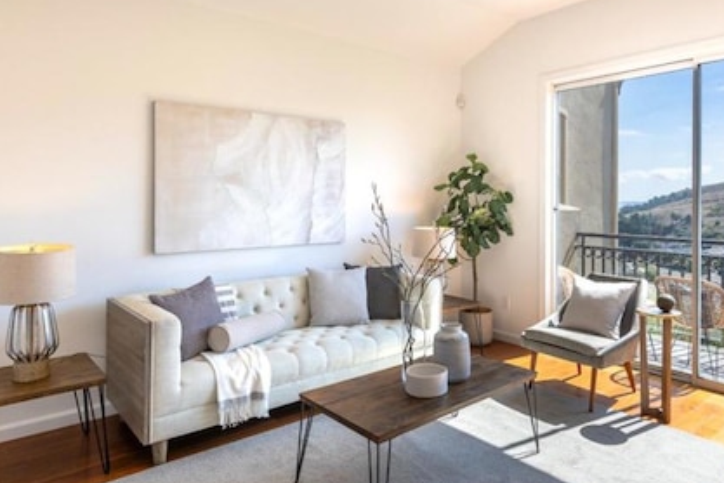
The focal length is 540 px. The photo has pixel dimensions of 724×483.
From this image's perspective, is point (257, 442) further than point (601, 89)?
No

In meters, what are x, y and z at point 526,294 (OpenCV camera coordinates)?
(1.54, 0.49, 4.82)

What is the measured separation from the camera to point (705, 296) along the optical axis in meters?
3.67

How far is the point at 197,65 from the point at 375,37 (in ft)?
5.11

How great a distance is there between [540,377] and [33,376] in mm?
3189

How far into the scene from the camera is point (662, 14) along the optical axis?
12.3ft

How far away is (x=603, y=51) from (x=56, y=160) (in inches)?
152

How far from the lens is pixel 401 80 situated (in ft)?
16.2

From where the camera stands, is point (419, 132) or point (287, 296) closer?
point (287, 296)

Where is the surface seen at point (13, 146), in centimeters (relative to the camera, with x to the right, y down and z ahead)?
(-190, -51, 317)

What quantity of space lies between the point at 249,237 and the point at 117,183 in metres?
0.91

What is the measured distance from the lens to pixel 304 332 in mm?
3726

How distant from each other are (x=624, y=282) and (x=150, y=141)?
3291 mm

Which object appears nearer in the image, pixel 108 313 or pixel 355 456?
pixel 355 456

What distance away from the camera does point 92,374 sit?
2854 mm

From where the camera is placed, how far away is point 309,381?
10.8 feet

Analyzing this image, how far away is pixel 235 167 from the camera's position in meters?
3.90

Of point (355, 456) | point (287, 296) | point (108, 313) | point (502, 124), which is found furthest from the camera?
point (502, 124)

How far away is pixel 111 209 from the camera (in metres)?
3.48

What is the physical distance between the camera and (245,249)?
158 inches

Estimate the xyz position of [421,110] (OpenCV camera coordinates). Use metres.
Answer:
(0.57, -1.22, 5.07)

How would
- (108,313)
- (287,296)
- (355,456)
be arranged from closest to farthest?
(355,456), (108,313), (287,296)

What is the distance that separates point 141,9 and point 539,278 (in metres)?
3.64
